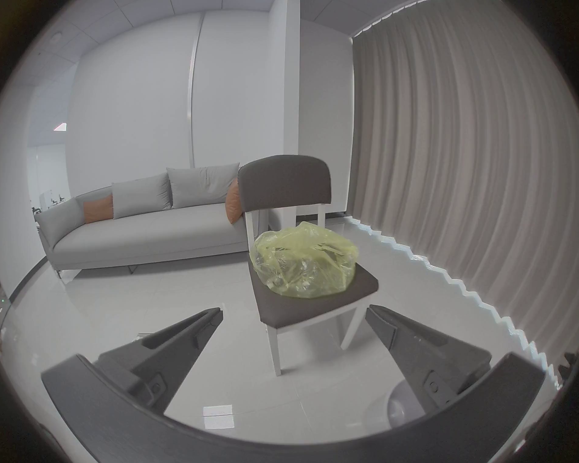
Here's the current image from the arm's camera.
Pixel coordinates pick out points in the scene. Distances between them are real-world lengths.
Give an estimate of the distance between pixel x=334, y=196 and pixel x=306, y=146.
Answer: ~78.7 cm.
Using depth, how far is pixel x=335, y=323 from pixel x=236, y=285?
Answer: ~68.4 cm.
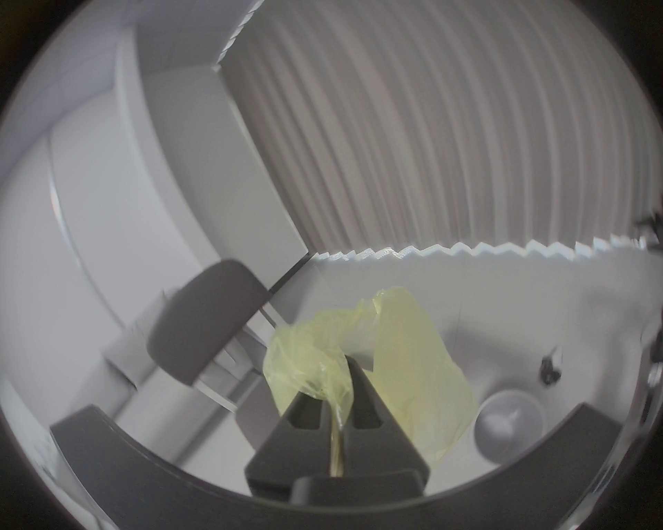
Give an estimate of the distance between pixel x=370, y=200 and pixel x=489, y=258.
Answer: ~103.8 cm.
Using depth, how far is pixel x=234, y=281 from pixel x=379, y=277?
Answer: ~114.8 cm.
